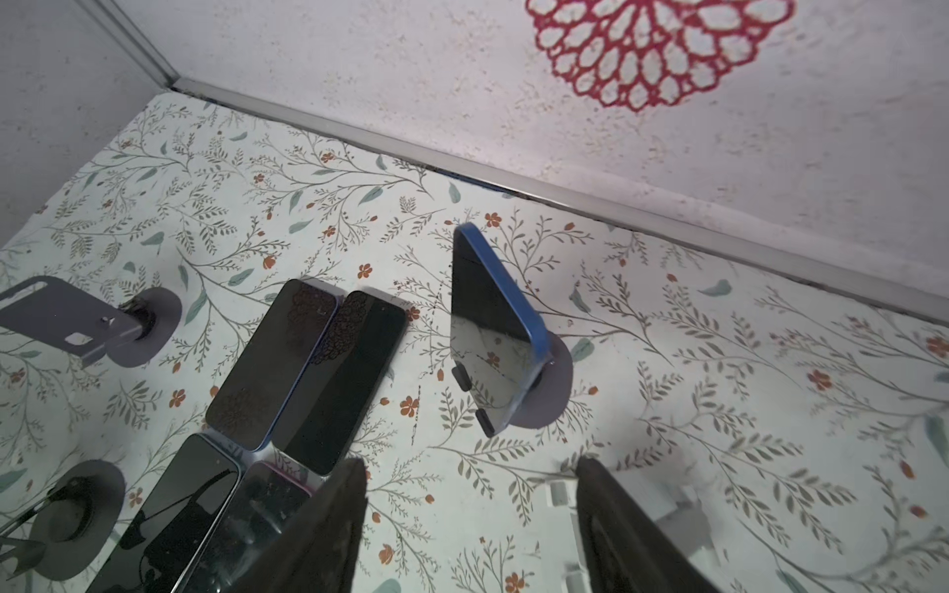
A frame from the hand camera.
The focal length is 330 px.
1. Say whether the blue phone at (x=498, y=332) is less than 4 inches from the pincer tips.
Yes
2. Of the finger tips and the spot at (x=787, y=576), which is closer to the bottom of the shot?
The spot at (x=787, y=576)
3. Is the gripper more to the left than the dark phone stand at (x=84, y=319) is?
No
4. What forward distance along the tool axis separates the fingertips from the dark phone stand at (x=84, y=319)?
8 inches
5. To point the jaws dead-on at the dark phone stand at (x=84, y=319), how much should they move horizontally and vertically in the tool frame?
Left 14 inches; down 3 inches
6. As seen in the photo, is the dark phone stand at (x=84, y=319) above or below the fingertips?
Above
